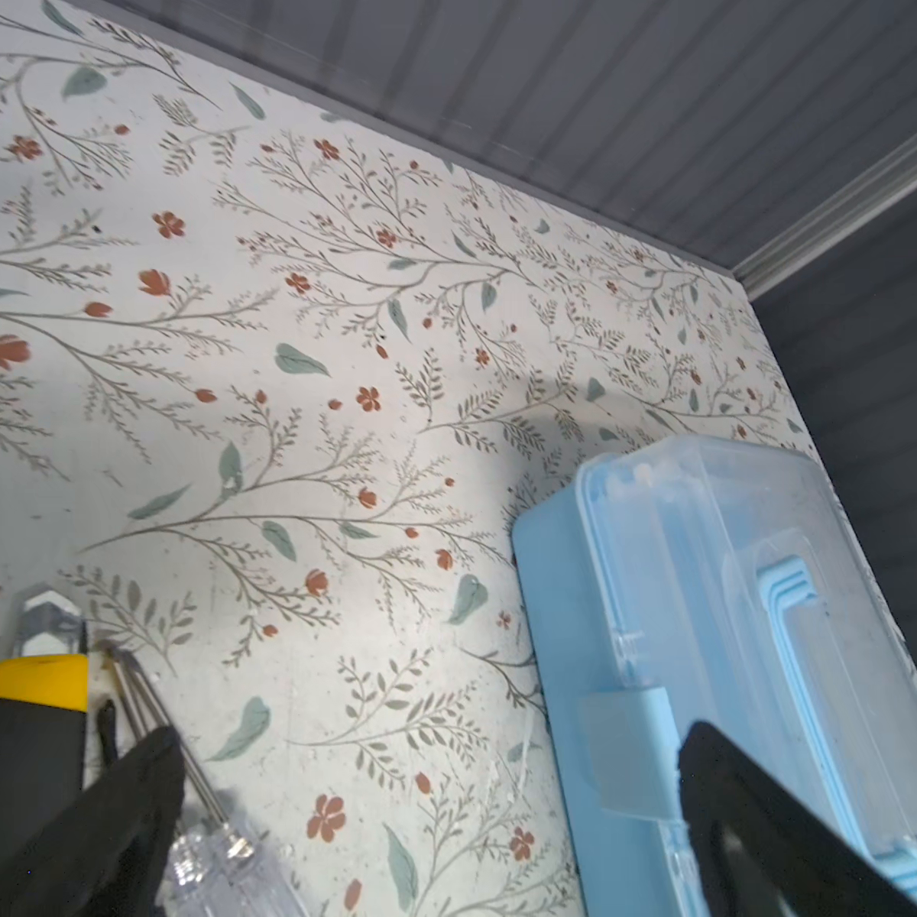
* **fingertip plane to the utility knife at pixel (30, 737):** 56 mm
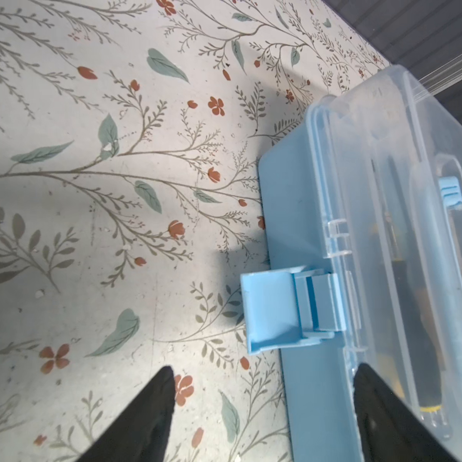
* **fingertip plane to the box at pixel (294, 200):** 125 mm
